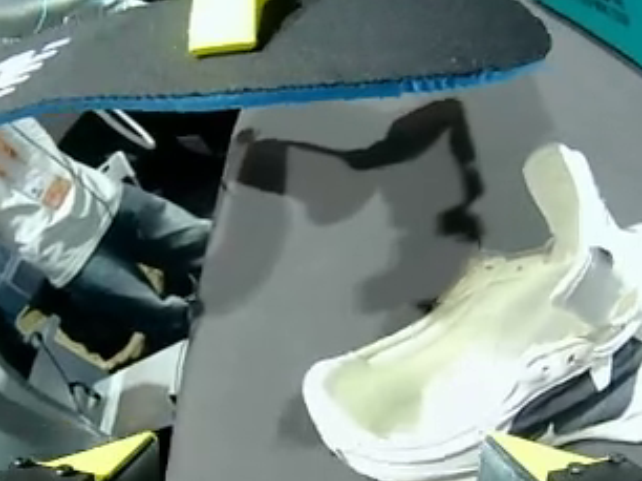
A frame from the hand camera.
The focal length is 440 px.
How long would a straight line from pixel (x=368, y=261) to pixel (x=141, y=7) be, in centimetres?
31.9

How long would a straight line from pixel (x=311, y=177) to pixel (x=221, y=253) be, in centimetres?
16.3

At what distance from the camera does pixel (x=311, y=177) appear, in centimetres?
59.9

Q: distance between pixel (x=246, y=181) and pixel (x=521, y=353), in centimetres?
60.1

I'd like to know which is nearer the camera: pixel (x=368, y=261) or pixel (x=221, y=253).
pixel (x=368, y=261)

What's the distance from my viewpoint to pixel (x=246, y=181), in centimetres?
72.0

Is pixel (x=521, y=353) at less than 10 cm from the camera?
no

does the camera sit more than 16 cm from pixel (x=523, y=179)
yes

